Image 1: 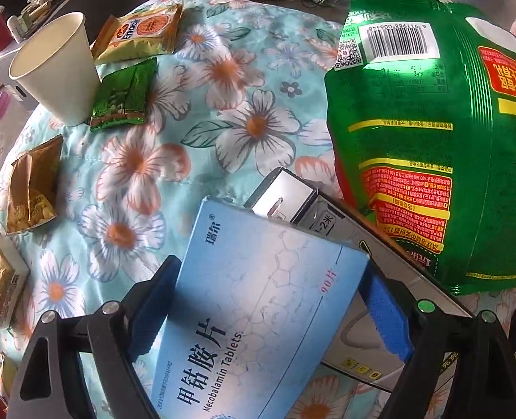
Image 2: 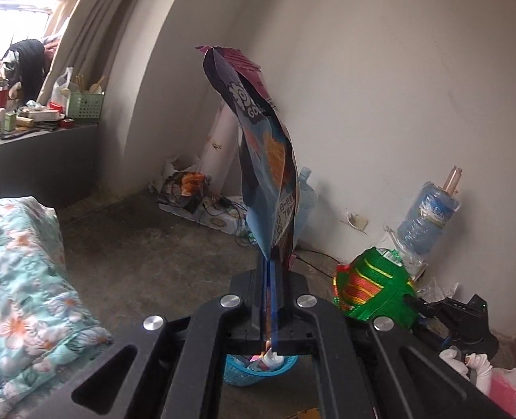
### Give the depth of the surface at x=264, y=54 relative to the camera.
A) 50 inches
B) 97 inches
A

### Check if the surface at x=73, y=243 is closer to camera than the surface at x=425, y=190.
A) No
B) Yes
B

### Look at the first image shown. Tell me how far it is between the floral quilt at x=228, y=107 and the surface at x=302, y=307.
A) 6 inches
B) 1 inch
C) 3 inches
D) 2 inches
A

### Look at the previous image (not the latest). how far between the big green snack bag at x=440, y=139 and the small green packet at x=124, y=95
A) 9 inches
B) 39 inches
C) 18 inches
A

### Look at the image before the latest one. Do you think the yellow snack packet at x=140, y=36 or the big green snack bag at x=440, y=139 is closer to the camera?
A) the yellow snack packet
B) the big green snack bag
B

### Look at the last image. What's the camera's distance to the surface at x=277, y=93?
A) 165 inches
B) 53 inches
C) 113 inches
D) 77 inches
B

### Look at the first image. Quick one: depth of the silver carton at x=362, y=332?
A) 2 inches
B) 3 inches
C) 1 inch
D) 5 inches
D

